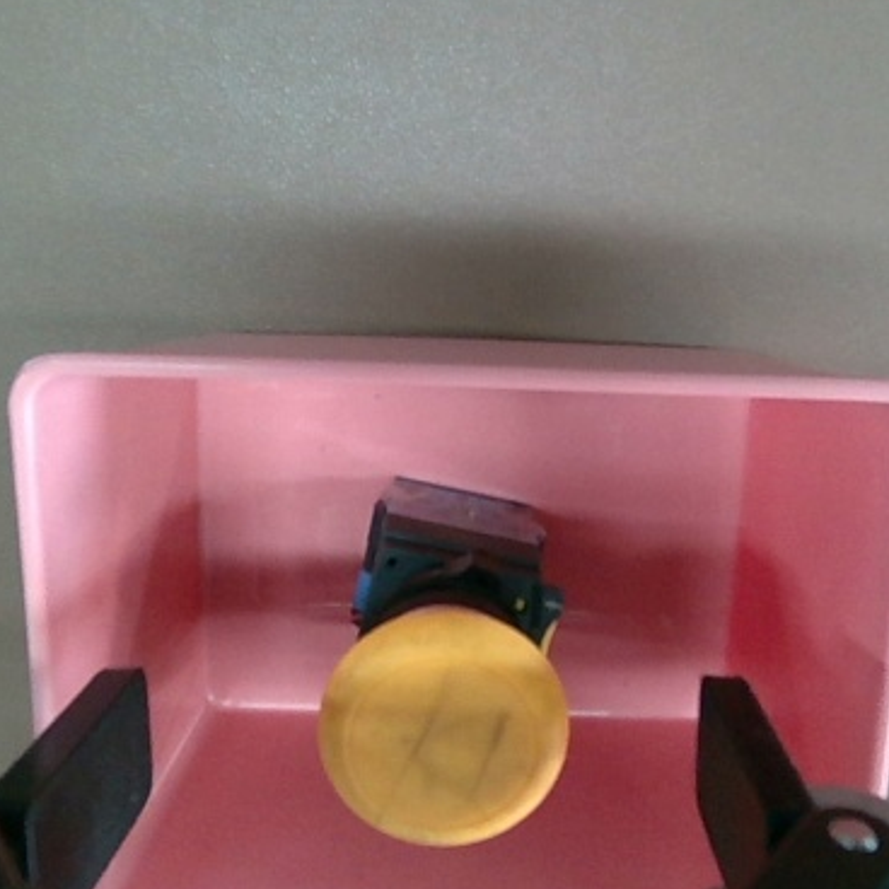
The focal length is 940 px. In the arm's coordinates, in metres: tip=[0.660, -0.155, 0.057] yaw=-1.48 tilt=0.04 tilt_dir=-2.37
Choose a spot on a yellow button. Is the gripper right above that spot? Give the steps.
Yellow button: at (443, 711)
Going straight down, the gripper lands at: (432, 699)
Gap right in the image ≈ 0.003 m
Gap up in the image ≈ 0.009 m
Image right, in the arm's axes = (cos(yaw), sin(yaw)) = (cos(-1.48), sin(-1.48)) = (0.091, -0.996)
Image up, in the arm's axes = (-sin(yaw), cos(yaw)) = (0.996, 0.091)
Move = gap right × image right + gap up × image up = 0.003 × (0.091, -0.996) + 0.009 × (0.996, 0.091) = (0.009, -0.002) m
Goal = tip + move = (0.660, -0.155) + (0.009, -0.002) = (0.669, -0.157) m
Length of the move = √(0.009² + (-0.002)²) = 0.009 m
Lined up (within 0.02 m)? 0.009 < 0.02, so yes
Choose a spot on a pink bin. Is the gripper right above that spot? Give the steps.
Pink bin: at (733, 506)
Going straight down, the gripper lands at: (432, 699)
Gap right in the image ≈ 0.070 m
Gap up in the image ≈ 0.015 m
Image right, in the arm's axes = (cos(yaw), sin(yaw)) = (cos(-1.48), sin(-1.48)) = (0.091, -0.996)
Image up, in the arm's axes = (-sin(yaw), cos(yaw)) = (0.996, 0.091)
Move = gap right × image right + gap up × image up = 0.070 × (0.091, -0.996) + 0.015 × (0.996, 0.091) = (0.021, -0.068) m
Goal = tip + move = (0.660, -0.155) + (0.021, -0.068) = (0.681, -0.223) m
Length of the move = √(0.021² + (-0.068)²) = 0.071 m
Lined up (within 0.02 m)? 0.071 ≥ 0.02, so no
